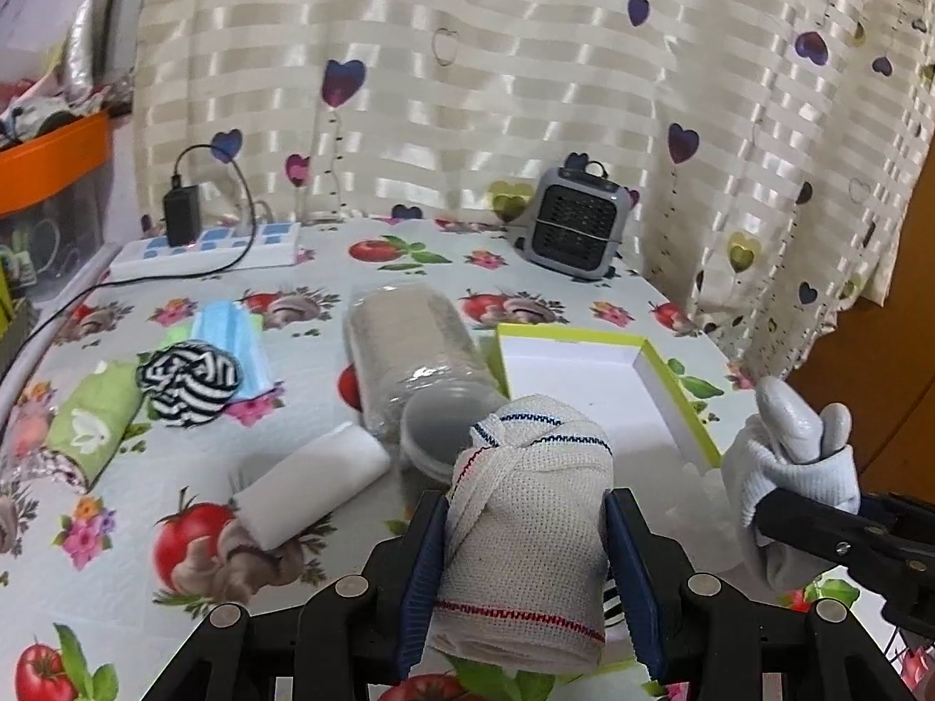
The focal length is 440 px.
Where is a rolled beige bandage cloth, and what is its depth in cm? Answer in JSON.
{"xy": [527, 532], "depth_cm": 9.9}
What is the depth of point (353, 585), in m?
0.08
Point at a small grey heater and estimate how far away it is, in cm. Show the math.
Pixel: (573, 220)
Edges: (529, 203), (620, 240)
Span in the image = √((620 - 529)² + (240 - 203)²) = 98 px
Real span ≈ 12.4 cm
Distance from the camera = focal length × real span / span in the image = 440 × 12.4 / 98 = 55.7 cm
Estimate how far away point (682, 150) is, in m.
0.58
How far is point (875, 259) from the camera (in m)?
0.72
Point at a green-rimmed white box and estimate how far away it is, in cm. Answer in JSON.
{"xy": [583, 375], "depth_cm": 39.6}
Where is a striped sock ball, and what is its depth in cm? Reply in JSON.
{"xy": [190, 381], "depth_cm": 23.5}
